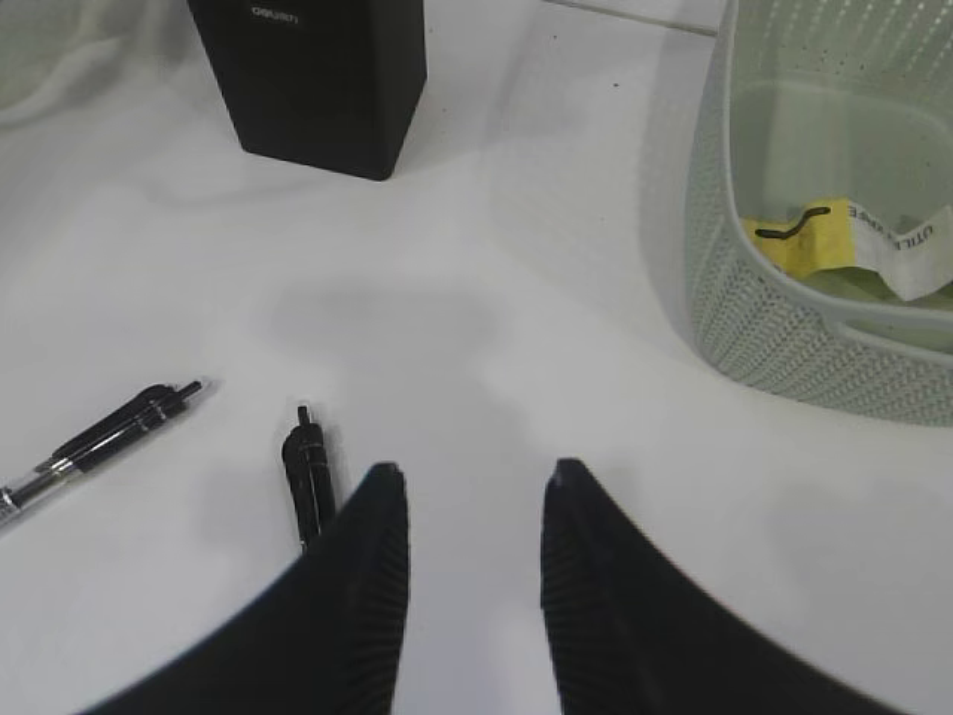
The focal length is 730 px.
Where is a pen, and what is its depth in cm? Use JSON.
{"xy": [157, 402], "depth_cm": 28.2}
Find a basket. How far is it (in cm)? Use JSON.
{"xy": [828, 100], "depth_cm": 36.8}
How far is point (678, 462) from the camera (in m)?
0.28
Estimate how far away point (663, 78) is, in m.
0.38
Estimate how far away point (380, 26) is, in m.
0.28
